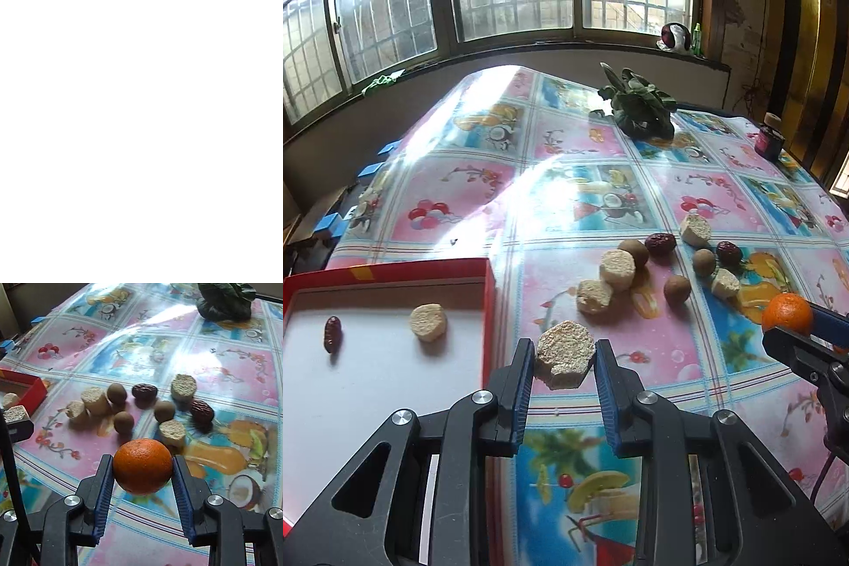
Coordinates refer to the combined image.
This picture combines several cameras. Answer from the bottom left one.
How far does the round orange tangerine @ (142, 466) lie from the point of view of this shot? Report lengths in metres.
0.105 m
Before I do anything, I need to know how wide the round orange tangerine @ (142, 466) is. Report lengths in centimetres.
3.3 cm
